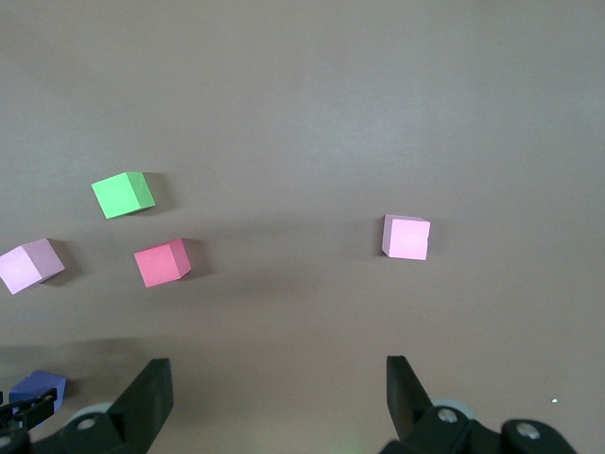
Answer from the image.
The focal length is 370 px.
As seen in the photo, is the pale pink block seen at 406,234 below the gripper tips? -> no
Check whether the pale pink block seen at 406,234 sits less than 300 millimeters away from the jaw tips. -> no
